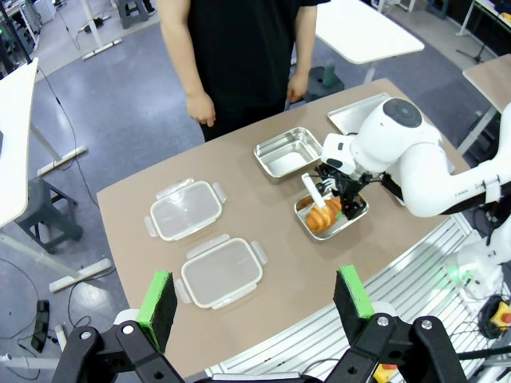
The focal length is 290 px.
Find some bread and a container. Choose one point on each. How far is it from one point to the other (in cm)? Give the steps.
Bread: pixel (320, 219), depth ~ 73.4 cm
Container: pixel (222, 270), depth ~ 71.0 cm
Difference in the image plane ~ 28.1 cm
Depth difference = 73.4 - 71.0 = 2.4 cm
Straight-line distance = sqrt(difference in the image plane**2 + depth difference**2) = sqrt(28.1**2 + 2.4**2) = 28.2 cm
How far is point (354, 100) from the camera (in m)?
1.007
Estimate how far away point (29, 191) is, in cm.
137.7
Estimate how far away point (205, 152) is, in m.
0.885
